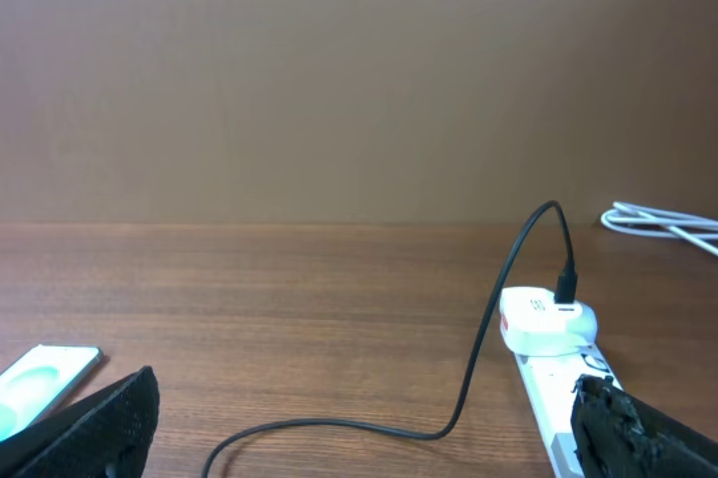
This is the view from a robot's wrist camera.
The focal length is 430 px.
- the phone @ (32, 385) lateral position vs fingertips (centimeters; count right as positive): -27
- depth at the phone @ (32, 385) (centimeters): 34
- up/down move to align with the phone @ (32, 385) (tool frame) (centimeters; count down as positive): 18
